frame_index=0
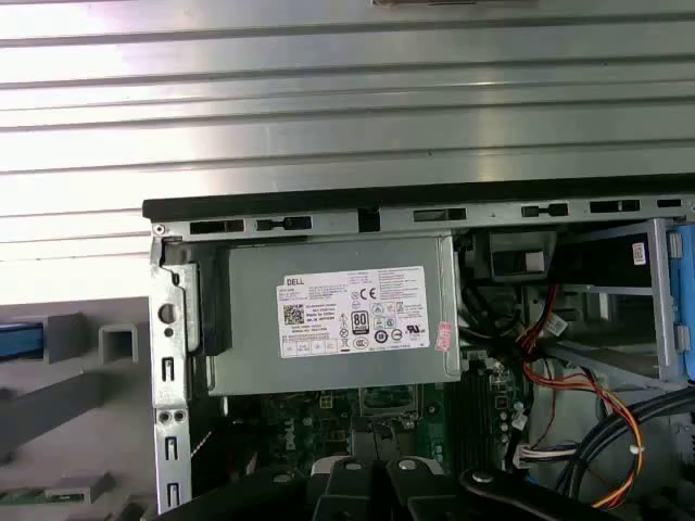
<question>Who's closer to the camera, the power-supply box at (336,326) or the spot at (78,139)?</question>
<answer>power-supply box at (336,326)</answer>
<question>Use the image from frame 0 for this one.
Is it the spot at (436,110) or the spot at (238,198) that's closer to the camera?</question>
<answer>spot at (238,198)</answer>
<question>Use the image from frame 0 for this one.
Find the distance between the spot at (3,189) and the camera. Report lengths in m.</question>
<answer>0.377</answer>
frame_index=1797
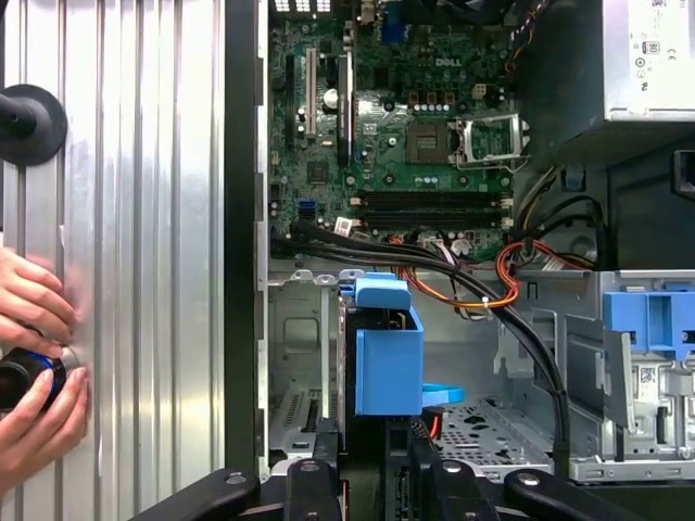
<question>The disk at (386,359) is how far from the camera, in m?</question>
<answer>0.126</answer>
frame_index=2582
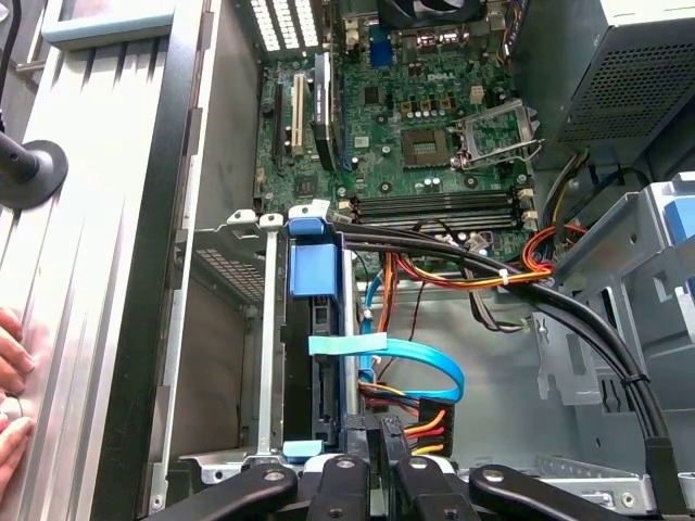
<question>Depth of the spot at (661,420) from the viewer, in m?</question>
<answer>0.181</answer>
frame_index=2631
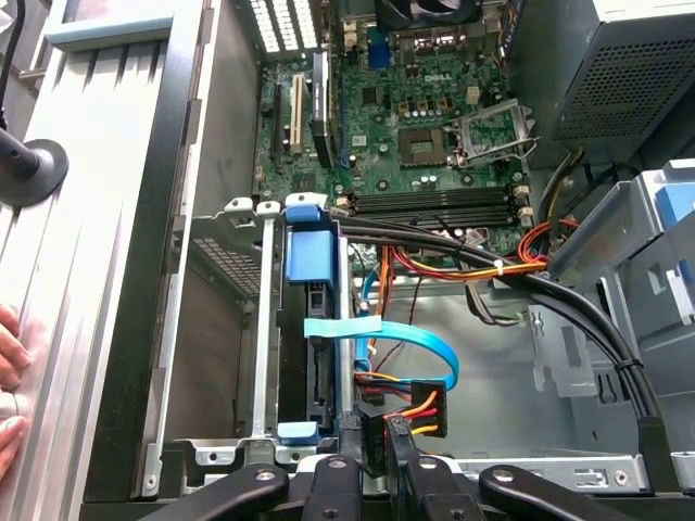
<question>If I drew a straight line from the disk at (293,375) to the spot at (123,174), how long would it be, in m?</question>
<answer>0.353</answer>
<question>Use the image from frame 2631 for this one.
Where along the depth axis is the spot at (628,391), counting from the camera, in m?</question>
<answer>0.194</answer>
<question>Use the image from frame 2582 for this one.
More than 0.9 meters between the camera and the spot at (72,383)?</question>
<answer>No</answer>
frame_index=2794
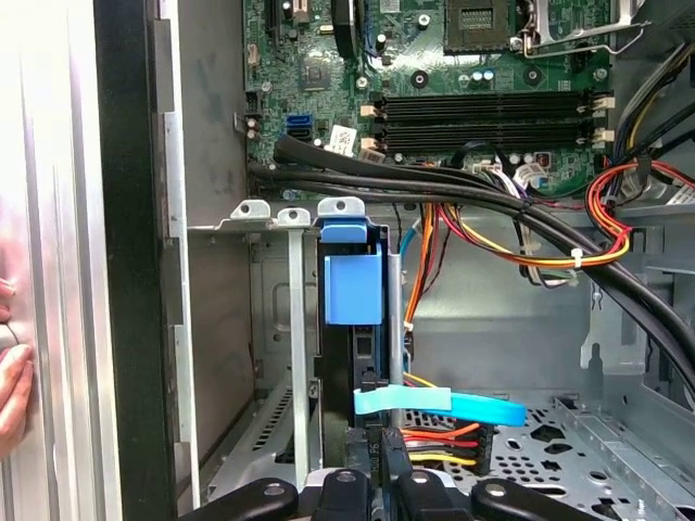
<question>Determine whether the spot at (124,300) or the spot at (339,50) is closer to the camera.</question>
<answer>spot at (124,300)</answer>
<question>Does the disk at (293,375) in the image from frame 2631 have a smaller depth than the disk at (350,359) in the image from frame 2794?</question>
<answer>No</answer>
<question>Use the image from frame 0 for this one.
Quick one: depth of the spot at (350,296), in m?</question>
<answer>0.223</answer>
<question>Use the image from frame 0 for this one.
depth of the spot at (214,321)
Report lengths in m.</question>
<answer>0.212</answer>
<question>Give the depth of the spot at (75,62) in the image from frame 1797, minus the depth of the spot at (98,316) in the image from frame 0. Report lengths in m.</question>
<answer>0.069</answer>
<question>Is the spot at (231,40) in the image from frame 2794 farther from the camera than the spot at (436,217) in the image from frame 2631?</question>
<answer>No</answer>
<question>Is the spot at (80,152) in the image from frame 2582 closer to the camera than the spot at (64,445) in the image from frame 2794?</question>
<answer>No</answer>
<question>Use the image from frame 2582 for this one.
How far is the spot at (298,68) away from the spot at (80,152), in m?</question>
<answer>0.249</answer>
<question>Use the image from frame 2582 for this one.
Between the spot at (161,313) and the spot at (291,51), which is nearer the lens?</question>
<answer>spot at (161,313)</answer>
